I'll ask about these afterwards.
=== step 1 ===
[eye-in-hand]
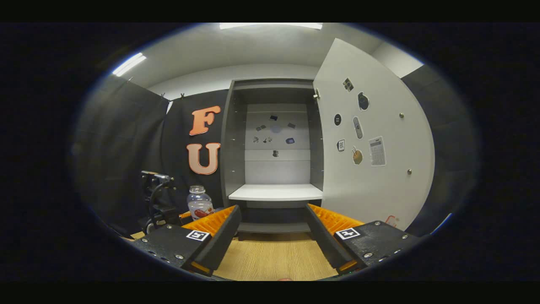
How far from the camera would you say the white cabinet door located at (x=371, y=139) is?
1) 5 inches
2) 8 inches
2) 8 inches
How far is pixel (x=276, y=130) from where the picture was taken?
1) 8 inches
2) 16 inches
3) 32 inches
3) 32 inches
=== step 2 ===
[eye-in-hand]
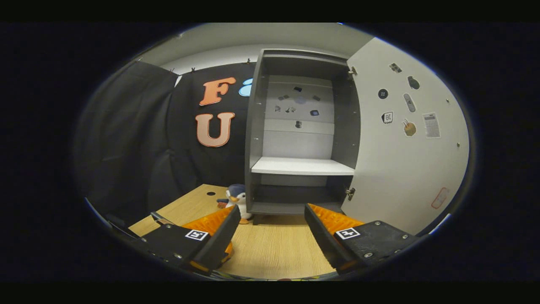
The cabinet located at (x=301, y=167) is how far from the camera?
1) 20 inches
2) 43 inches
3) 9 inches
1) 20 inches
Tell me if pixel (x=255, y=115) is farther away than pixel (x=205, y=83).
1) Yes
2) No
2) No
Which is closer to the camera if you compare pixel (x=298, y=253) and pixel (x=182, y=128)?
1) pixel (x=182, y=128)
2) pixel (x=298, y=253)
2) pixel (x=298, y=253)
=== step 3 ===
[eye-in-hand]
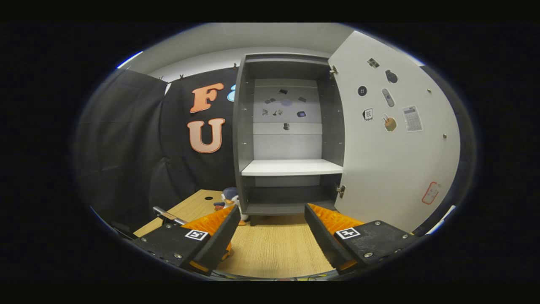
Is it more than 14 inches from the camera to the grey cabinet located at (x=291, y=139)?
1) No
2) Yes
2) Yes
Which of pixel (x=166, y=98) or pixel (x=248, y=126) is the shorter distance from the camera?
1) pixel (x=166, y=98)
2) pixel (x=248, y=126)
2) pixel (x=248, y=126)
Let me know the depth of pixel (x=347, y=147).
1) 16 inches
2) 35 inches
1) 16 inches
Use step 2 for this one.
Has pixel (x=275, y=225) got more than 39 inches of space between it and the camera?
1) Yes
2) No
2) No
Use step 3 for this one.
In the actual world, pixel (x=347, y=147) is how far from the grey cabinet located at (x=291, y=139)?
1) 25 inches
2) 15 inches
2) 15 inches
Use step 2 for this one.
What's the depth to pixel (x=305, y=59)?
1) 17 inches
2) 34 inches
1) 17 inches
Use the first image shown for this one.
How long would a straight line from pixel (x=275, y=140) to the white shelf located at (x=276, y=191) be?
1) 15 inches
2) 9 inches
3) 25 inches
1) 15 inches
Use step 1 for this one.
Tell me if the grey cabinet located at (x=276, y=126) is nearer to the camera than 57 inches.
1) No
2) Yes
2) Yes
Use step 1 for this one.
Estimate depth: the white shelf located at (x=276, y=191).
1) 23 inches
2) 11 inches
1) 23 inches
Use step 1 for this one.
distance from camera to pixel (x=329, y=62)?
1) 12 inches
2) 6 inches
1) 12 inches
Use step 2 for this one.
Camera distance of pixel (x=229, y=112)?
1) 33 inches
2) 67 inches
1) 33 inches
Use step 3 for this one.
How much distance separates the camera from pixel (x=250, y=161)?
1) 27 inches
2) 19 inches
1) 27 inches
